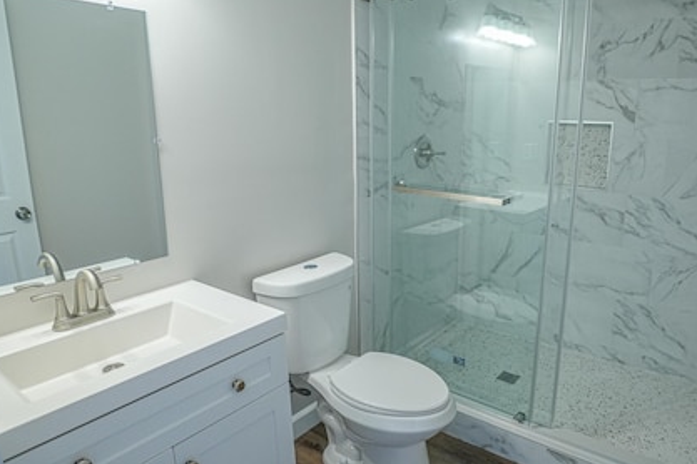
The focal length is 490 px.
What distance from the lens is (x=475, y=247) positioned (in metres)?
2.47

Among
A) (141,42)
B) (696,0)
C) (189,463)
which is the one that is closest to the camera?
(189,463)

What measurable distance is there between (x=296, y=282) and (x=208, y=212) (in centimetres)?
42

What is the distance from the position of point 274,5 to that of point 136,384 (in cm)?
148

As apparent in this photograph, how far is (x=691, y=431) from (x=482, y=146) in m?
1.66

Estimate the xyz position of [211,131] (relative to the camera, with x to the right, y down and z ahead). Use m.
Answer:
(-0.48, -0.37, 1.83)

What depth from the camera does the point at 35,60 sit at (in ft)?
4.71

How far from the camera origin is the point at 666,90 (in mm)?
2224

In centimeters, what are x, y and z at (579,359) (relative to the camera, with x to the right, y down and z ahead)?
(137, 76, 274)

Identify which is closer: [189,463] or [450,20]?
[189,463]

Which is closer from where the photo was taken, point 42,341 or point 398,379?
point 42,341

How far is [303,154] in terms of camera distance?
2.17 m

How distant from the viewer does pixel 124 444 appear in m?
1.21

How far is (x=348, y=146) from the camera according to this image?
239 centimetres

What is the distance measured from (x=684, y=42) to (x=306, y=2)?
5.77ft

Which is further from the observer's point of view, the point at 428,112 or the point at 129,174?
the point at 428,112

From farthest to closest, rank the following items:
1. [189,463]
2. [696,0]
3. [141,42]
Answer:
1. [696,0]
2. [141,42]
3. [189,463]

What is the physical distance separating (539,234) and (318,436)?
4.63ft

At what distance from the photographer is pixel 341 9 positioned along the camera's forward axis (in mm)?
2233

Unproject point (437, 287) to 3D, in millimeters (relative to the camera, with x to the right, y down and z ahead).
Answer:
(494, 307, 2625)

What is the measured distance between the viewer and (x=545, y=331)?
256 cm

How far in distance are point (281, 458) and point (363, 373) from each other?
48 centimetres

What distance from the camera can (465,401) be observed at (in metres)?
2.30
